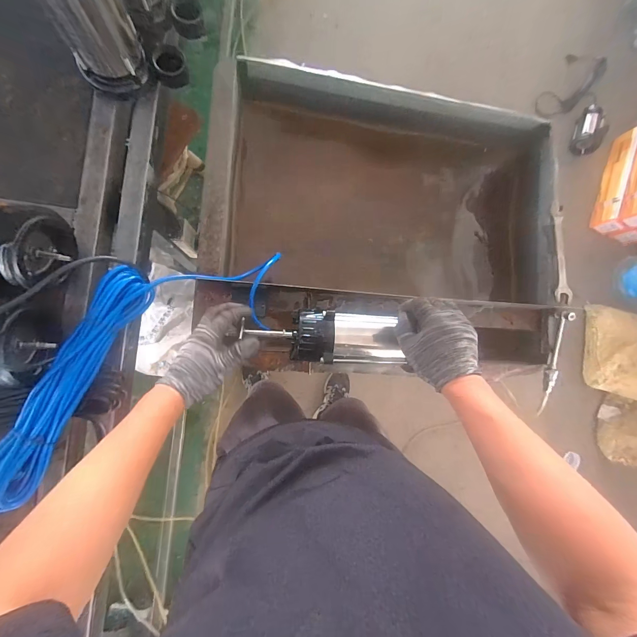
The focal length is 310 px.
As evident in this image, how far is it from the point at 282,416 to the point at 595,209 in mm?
1895

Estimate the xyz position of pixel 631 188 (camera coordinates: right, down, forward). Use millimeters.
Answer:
(1402, -582, 1404)

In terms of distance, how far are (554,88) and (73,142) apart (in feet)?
6.72

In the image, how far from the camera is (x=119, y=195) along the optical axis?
0.55 m

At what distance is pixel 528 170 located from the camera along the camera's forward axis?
729 millimetres

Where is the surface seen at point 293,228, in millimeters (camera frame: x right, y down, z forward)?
(-66, -237, 828)

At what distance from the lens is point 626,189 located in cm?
142.2

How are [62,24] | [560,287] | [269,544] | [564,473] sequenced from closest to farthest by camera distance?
[269,544] < [564,473] < [62,24] < [560,287]

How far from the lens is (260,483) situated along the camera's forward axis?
0.35 metres

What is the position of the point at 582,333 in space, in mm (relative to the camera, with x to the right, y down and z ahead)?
(1279, 73, 1518)

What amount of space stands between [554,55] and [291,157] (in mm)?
1669

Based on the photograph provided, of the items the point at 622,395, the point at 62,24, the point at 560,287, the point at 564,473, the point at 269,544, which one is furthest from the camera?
the point at 622,395

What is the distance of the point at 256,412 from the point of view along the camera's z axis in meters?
0.57

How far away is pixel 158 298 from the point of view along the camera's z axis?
3.512ft

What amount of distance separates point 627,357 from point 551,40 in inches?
61.25

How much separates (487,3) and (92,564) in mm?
2478

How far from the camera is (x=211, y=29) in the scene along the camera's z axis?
1.37 metres

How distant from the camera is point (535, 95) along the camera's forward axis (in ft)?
5.13

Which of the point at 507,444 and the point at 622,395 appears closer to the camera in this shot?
the point at 507,444

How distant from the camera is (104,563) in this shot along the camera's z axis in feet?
1.03

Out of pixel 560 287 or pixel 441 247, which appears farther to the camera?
pixel 441 247

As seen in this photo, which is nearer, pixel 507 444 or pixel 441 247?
pixel 507 444

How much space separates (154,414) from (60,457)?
0.907 ft
